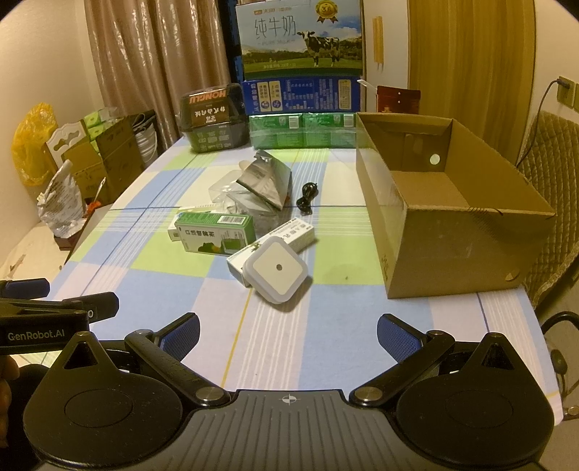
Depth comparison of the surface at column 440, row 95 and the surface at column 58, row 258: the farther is the surface at column 58, row 258.
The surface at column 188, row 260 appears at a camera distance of 15.4 inches.
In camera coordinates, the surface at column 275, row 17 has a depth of 16.5 inches.
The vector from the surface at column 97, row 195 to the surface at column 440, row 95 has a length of 55.2 inches.
